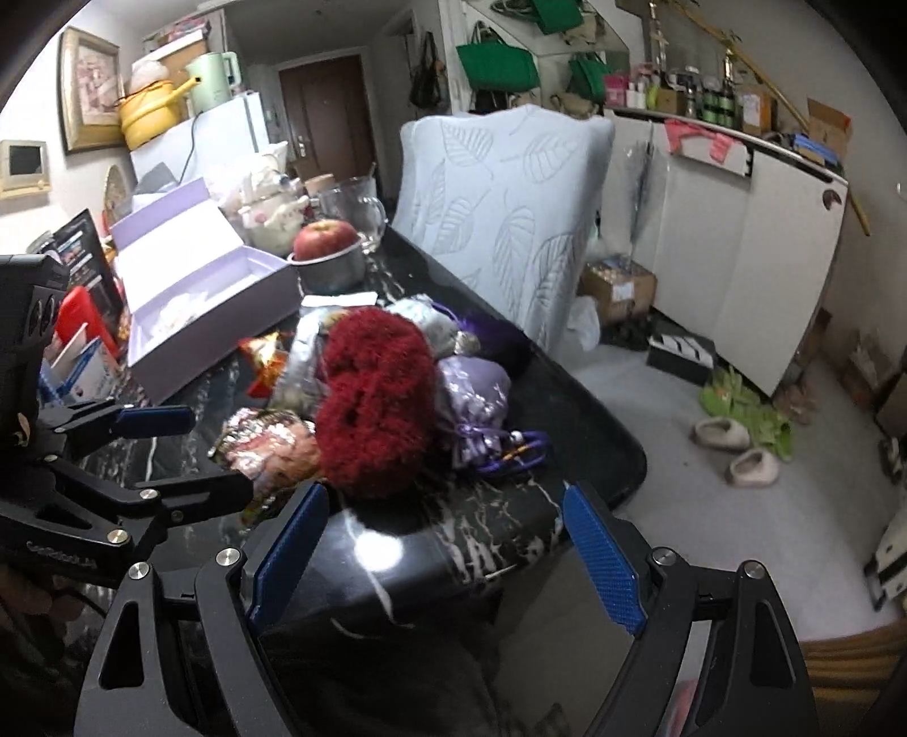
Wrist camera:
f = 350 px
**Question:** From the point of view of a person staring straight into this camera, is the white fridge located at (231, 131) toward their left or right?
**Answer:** right

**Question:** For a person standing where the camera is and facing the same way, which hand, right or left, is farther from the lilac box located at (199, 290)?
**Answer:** right

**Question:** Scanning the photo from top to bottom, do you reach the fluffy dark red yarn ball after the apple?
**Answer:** yes

